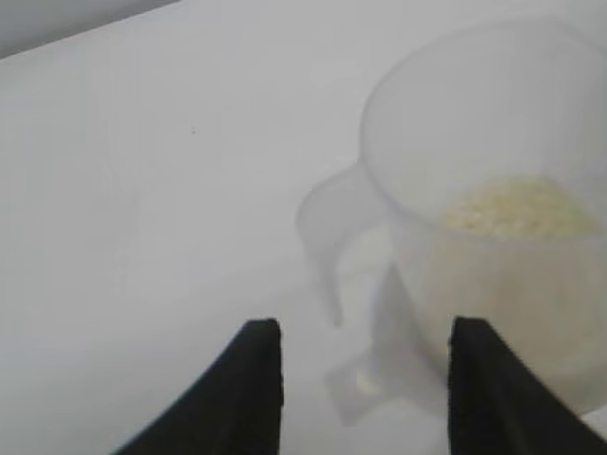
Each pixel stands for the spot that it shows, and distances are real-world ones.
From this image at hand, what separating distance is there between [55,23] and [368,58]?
17.1cm

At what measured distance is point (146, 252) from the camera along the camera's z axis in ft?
0.79

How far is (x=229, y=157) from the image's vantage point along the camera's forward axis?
0.869ft

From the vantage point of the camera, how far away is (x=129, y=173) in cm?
27.2

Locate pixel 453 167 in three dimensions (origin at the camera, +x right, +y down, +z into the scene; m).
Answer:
(0.044, -0.018, 0.201)

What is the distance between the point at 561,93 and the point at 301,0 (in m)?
0.14

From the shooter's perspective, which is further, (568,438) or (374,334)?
(374,334)

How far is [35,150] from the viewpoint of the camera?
0.966 feet

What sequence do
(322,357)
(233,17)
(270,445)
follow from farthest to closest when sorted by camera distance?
(233,17)
(322,357)
(270,445)

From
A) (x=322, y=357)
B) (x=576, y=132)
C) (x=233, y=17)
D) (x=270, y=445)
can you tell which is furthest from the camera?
(x=233, y=17)

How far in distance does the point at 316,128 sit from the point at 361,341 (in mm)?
98

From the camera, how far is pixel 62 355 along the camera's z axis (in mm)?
220

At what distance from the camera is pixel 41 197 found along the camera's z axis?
0.27 metres

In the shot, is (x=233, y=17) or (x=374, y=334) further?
(x=233, y=17)

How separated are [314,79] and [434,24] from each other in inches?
2.31

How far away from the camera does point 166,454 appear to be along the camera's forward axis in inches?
3.08

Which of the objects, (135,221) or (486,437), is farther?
(135,221)

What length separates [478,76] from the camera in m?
0.17

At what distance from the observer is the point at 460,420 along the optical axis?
4.18 inches

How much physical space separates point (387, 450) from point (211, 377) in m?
0.09

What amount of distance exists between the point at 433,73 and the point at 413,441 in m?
0.09

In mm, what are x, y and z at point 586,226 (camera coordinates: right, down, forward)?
(85, 0, 203)

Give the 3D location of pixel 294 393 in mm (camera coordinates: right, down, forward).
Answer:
(-2, 45, 192)
